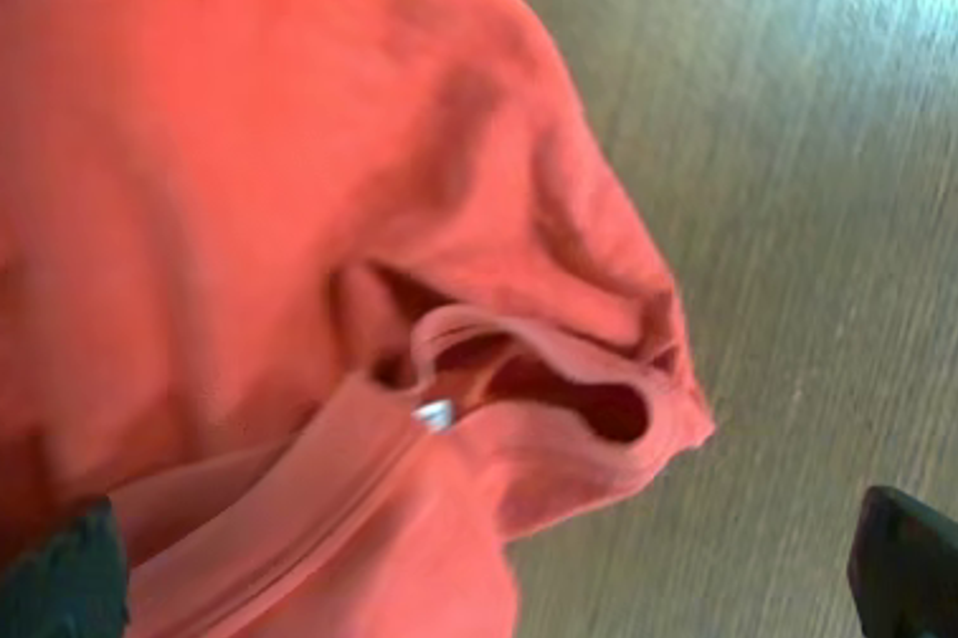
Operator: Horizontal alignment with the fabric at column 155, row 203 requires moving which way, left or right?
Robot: left
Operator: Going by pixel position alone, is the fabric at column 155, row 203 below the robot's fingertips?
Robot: no
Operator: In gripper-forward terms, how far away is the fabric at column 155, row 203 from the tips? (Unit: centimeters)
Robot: 10.1
